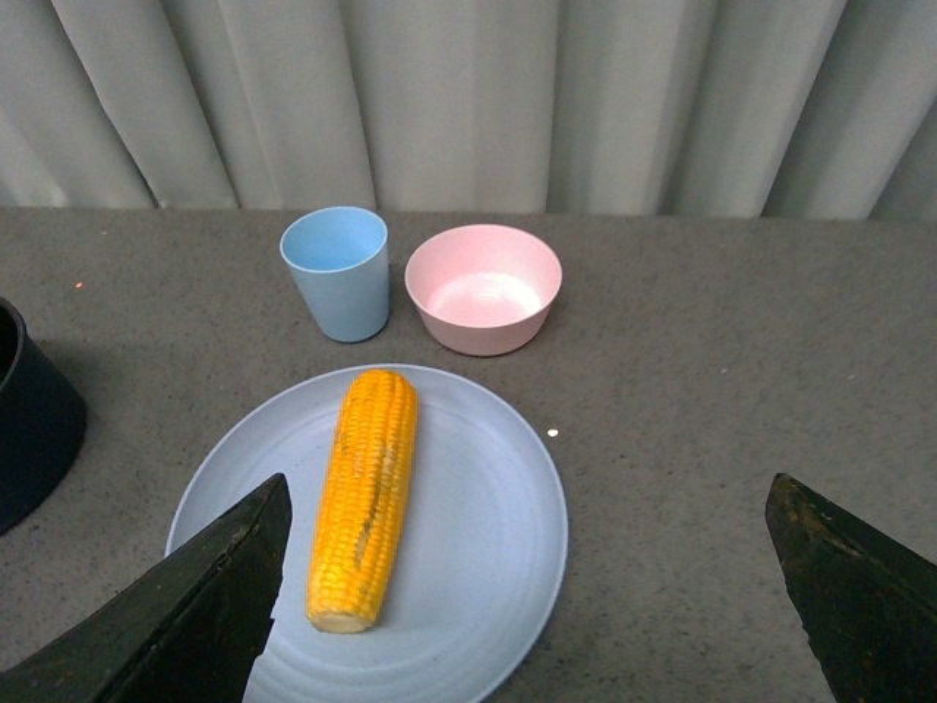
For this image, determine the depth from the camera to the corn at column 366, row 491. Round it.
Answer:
31 cm
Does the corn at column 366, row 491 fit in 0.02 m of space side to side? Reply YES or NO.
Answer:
NO
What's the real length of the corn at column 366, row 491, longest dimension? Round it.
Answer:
15 cm
